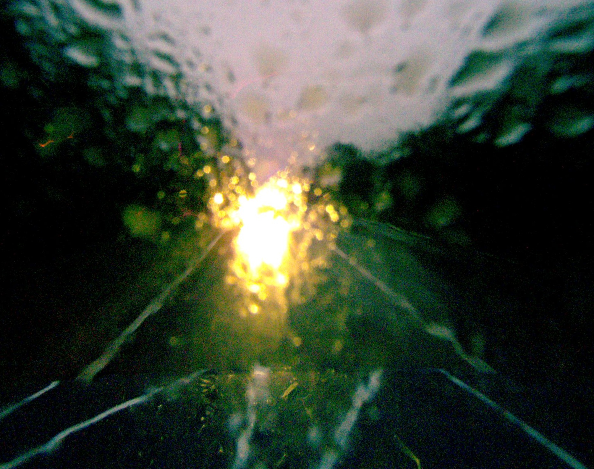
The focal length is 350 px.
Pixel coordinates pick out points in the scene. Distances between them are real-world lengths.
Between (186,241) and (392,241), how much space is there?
7093 mm

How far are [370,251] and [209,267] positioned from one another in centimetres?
433

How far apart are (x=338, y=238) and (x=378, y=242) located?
145 cm

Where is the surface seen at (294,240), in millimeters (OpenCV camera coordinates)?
(-93, 190, 11568)

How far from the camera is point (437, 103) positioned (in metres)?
36.5

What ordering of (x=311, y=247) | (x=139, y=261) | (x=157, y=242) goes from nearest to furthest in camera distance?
(x=139, y=261) → (x=311, y=247) → (x=157, y=242)

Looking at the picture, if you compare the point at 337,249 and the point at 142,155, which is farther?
the point at 142,155

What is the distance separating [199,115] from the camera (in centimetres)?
3802

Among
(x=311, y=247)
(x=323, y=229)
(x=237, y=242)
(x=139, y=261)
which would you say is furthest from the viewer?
(x=323, y=229)

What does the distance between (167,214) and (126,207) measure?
33.3 feet

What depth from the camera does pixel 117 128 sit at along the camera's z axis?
735 inches

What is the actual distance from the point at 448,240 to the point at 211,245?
7.53 metres

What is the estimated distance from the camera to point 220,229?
623 inches

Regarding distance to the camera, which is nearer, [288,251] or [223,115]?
[288,251]

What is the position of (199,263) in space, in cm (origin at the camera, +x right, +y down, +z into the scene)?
(-230, 69, 814)

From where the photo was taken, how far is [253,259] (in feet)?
27.8

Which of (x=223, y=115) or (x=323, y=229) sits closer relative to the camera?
(x=323, y=229)

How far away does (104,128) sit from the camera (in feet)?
59.6

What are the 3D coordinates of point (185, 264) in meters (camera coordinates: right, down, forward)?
(-2.68, 0.72, 8.26)

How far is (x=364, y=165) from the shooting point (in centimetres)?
5684

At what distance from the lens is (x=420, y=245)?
34.1 feet

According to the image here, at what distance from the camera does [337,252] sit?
9.32 m

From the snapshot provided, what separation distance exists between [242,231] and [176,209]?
2625 centimetres
